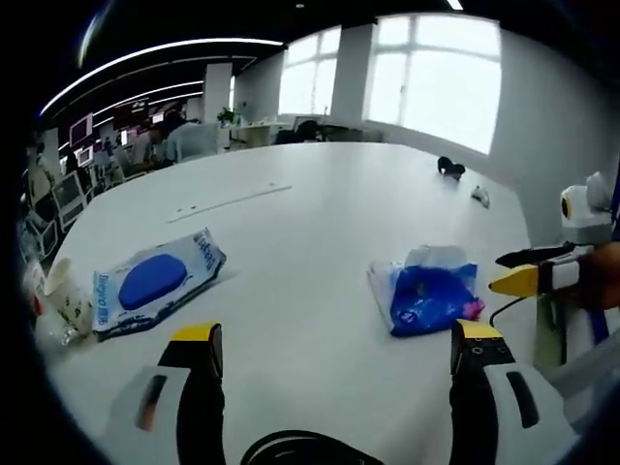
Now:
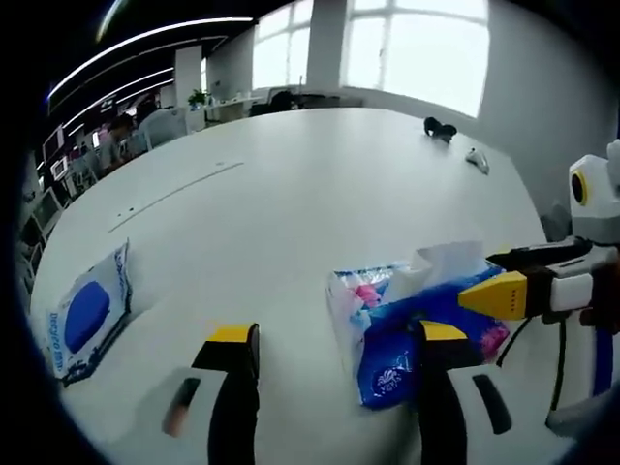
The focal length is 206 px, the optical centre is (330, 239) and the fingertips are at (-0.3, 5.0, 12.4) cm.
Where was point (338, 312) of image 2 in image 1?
[377, 283]
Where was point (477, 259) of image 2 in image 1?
[463, 258]
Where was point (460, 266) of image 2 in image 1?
[449, 260]
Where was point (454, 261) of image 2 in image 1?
[447, 256]
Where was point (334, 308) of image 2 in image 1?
[374, 281]
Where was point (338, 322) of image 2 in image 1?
[376, 288]
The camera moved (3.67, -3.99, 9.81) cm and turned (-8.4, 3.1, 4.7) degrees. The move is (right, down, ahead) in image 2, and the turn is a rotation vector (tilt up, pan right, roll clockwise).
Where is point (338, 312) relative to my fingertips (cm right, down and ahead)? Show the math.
Match in image 1: (377, 283)
Lens distortion: small
With the camera's turn undone = (377, 283) rotated by (8.4, -3.1, -4.7) degrees = (367, 248)
Disparity in y = 248 − 312 = -64 px
Pixels from centre = 248 − 239 = 9 px
Depth = (focal length × move down − pixels from centre × move ahead) / disparity = (206 × (-3.99) − 9 × 9.81) / (-64) = (-821.94 − 88.29) / (-64) = -910.23 / (-64) = 14.2 cm
Right of the camera ≈ 0.6 cm
Down from the camera ≈ 5.3 cm
From the fingertips = (right, down, depth) − fingertips = (0.6, 5.3, 14.2) − (-0.3, 5.0, 12.4) = (0.9, 0.3, 1.8) cm
Between the fingers? no
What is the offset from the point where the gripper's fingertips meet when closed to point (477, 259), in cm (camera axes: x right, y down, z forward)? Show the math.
Match in image 1: (463, 258)
Lens distortion: significant, but it mostly cancels in the depth
With the camera's turn undone = (463, 258) rotated by (8.4, -3.1, -4.7) degrees = (448, 217)
Disparity in y = 217 − 259 = -42 px
Pixels from centre = 217 − 239 = -22 px
Depth = (focal length × move down − pixels from centre × move ahead) / disparity = (206 × (-3.99) − (-22) × 9.81) / (-42) = (-821.94 − (-215.82)) / (-42) = -606.12 / (-42) = 14.4 cm
Right of the camera ≈ 12.6 cm
Down from the camera ≈ 1.7 cm
From the fingertips = (right, down, depth) − fingertips = (12.6, 1.7, 14.4) − (-0.3, 5.0, 12.4) = (12.9, -3.3, 2.0) cm
Between the fingers? no
